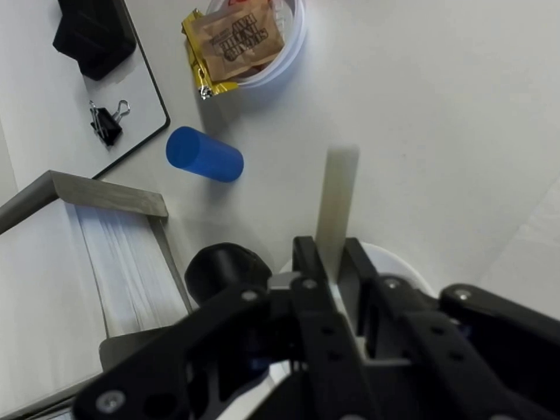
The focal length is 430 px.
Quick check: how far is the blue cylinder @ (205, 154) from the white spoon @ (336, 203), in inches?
Straight line: 6.2in.
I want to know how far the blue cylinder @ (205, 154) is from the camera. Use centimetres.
Depth: 29.6cm.
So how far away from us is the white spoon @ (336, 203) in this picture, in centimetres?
16.3cm.
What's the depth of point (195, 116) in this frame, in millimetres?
It's roughly 370mm from the lens.
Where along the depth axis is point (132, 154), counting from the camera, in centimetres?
39.6cm.
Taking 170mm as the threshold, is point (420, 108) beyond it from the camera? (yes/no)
yes
